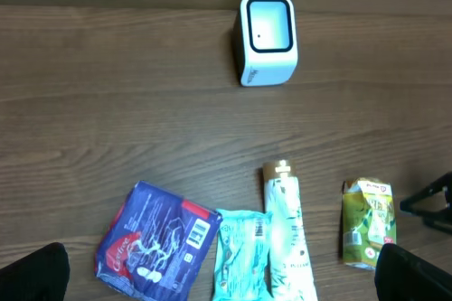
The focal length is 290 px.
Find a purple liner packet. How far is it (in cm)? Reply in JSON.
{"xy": [155, 246], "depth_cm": 34.3}
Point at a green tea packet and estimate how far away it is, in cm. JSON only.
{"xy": [370, 228], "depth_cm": 41.8}
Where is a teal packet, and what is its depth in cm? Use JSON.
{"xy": [240, 290], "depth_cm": 37.7}
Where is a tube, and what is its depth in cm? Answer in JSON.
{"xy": [291, 269], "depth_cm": 38.9}
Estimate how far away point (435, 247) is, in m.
0.47
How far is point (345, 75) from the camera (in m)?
0.55
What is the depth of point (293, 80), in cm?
52.4
